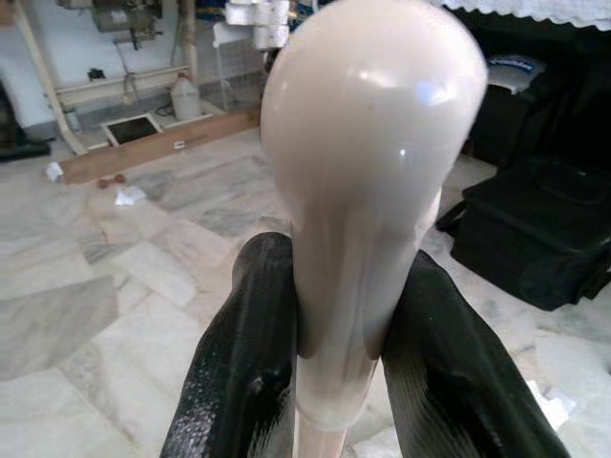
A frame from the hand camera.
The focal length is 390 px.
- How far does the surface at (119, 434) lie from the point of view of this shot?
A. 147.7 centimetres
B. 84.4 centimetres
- B.
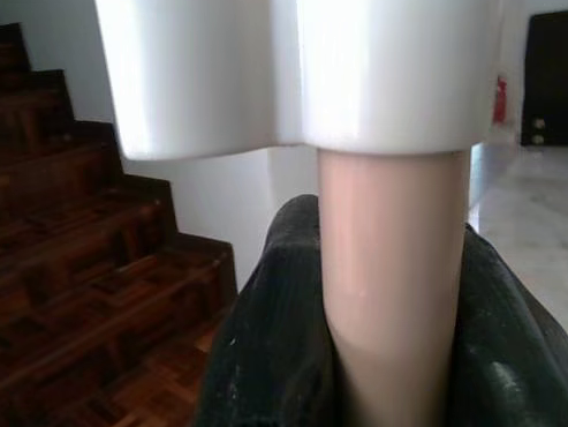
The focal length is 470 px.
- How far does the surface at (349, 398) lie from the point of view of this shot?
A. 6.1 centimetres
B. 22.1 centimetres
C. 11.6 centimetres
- A.
